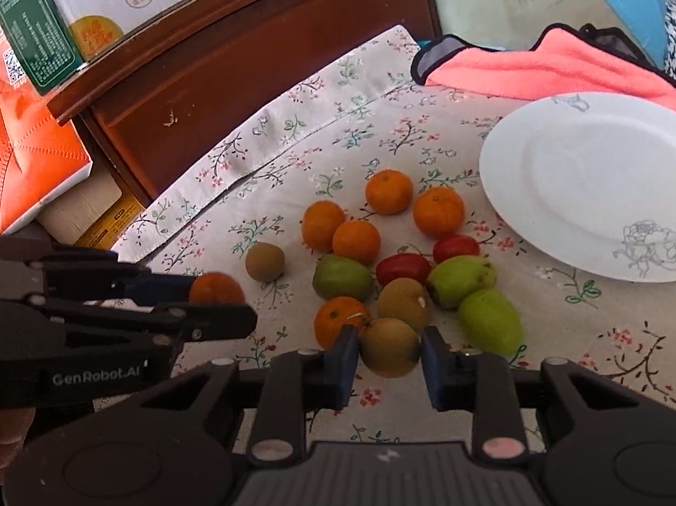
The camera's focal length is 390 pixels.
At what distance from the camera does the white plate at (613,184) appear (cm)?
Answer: 23.7cm
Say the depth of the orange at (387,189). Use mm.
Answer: 264mm
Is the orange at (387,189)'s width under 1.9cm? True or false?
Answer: false
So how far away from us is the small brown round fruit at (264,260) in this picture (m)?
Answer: 0.250m
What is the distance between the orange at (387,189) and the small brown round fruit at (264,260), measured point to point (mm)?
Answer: 95mm
